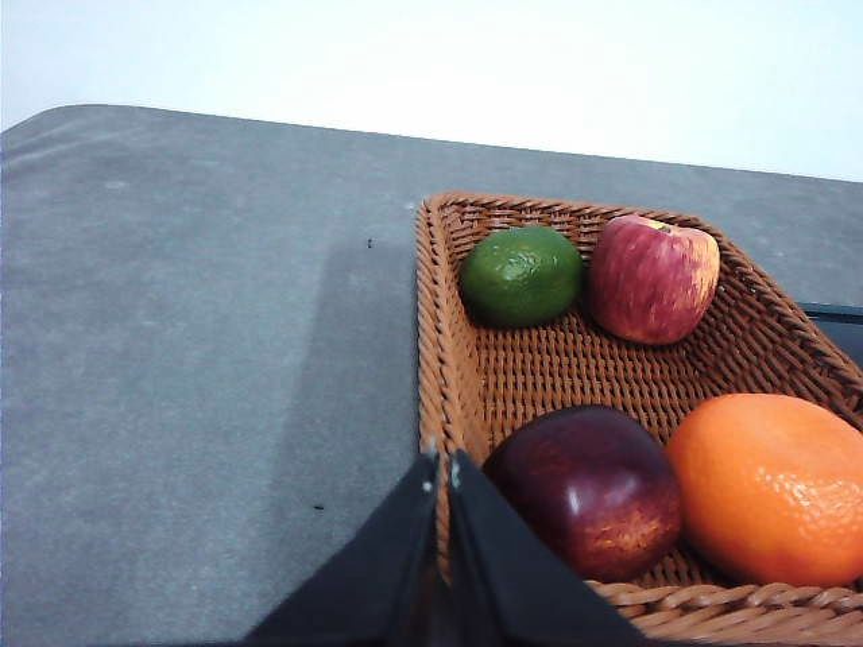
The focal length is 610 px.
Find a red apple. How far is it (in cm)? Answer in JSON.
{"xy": [654, 270], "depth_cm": 32.8}
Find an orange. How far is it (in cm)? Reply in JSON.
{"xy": [769, 465], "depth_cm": 21.0}
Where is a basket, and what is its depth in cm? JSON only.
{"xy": [487, 378], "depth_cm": 32.4}
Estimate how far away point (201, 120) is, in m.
0.666
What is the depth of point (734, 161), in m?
0.736
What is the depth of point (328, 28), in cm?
64.1
